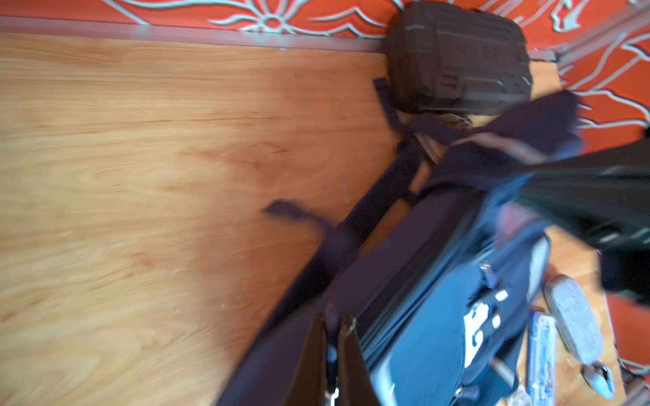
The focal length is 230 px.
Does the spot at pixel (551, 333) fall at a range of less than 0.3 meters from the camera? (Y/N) N.
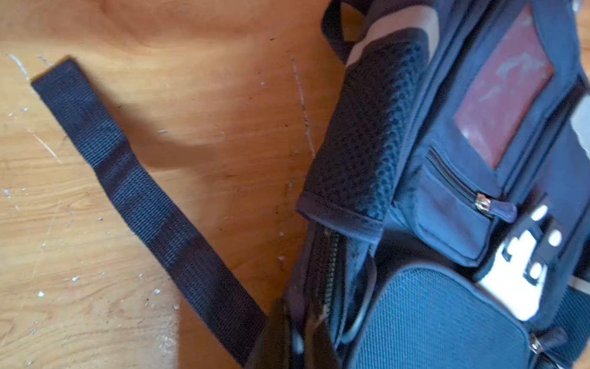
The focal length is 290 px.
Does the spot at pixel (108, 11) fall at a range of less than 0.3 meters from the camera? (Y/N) Y.
